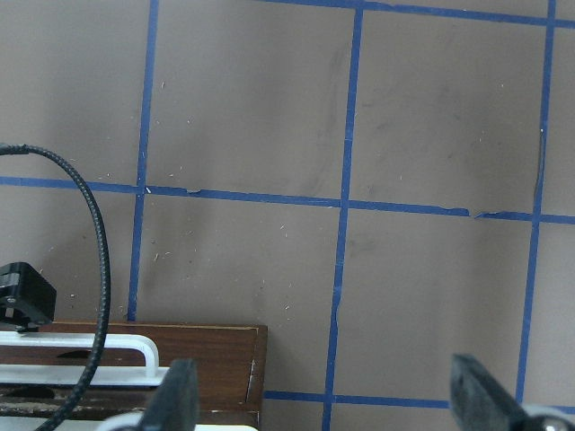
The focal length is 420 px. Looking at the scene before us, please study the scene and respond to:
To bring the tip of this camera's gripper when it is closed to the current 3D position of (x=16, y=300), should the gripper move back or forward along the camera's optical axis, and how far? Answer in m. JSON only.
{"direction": "forward", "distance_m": 0.135}

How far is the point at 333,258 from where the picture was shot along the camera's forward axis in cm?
50.3

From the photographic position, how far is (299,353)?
504 mm

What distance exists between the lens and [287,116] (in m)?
0.497

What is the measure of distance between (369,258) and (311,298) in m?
0.086

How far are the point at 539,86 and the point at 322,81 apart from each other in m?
0.264

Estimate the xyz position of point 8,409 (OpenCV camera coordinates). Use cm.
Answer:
(-19.6, 13.5, 28.9)

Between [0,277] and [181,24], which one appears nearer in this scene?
[0,277]

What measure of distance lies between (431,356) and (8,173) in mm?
551

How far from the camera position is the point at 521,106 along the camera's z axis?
505 millimetres

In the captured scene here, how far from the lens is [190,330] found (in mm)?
479

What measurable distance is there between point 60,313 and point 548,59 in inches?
26.06

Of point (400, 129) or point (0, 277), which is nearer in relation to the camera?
point (0, 277)

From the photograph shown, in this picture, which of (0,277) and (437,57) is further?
(437,57)

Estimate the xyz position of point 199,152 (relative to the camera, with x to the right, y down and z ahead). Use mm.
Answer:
(-105, -77, 495)

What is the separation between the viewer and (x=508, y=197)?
0.508 meters

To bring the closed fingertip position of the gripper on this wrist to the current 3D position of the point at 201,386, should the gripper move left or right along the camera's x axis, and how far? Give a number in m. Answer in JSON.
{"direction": "left", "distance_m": 0.088}

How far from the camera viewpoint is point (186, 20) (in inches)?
19.28

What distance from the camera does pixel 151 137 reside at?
19.41 inches

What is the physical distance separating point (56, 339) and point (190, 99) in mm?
292

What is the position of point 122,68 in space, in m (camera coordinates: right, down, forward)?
(-0.195, -0.174, 0.489)

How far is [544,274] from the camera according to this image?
0.512m

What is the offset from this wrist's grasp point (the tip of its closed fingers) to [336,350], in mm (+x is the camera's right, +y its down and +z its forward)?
(46, 105, 346)

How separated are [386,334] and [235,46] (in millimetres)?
390

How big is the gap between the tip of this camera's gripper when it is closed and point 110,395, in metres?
0.256
